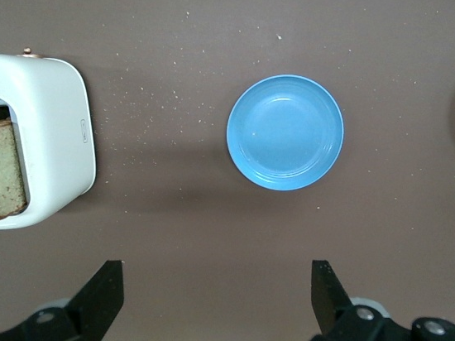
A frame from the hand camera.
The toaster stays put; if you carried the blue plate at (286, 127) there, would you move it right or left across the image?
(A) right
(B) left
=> (B)
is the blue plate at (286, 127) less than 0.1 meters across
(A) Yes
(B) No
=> (B)
